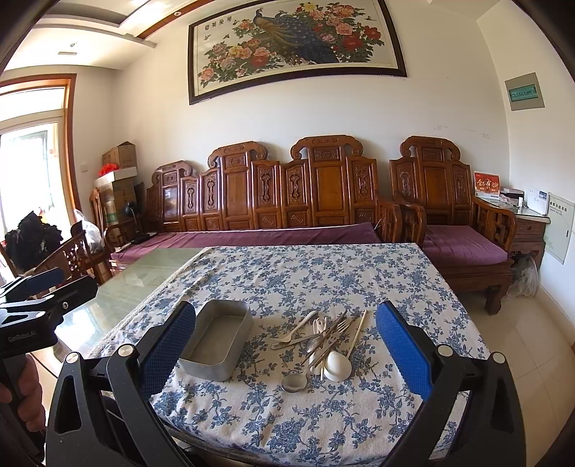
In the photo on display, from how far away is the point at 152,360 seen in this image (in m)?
0.067

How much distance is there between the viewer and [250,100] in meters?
1.476

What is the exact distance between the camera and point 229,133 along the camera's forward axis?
160.8 cm

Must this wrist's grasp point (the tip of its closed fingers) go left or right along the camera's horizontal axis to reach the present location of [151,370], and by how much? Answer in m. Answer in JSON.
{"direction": "left", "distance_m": 0.054}

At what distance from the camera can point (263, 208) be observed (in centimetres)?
164.3

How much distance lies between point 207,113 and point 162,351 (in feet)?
6.531

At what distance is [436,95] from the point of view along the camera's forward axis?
1119mm

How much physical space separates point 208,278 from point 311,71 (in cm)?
157.5

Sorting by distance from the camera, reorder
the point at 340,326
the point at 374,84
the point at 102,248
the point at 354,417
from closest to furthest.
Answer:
the point at 354,417, the point at 340,326, the point at 374,84, the point at 102,248

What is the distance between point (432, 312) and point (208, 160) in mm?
1821

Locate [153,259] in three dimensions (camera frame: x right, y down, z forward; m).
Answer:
(-0.681, 0.087, 0.988)

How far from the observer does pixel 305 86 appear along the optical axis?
135.5 centimetres

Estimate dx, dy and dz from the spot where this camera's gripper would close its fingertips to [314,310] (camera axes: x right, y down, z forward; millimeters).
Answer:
(69, 135, 407)

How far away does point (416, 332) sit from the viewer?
0.080 m

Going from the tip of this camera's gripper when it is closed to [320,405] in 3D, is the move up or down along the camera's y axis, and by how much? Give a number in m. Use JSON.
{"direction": "down", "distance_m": 0.238}

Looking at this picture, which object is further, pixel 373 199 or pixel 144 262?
pixel 373 199

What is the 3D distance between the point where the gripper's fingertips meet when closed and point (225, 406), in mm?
326

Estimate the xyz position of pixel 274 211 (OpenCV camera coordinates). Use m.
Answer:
(-0.085, -0.227, 1.626)

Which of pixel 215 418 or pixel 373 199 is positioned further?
pixel 373 199

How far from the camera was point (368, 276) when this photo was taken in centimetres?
67.1

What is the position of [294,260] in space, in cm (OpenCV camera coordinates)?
(3.2, 6.9, 83.3)

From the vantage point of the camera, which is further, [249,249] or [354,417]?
[249,249]

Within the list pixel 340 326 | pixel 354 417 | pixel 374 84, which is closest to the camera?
pixel 354 417

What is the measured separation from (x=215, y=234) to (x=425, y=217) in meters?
1.426

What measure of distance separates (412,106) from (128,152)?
266.0 centimetres

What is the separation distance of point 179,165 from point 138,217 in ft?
2.100

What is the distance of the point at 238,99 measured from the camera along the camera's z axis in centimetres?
148.9
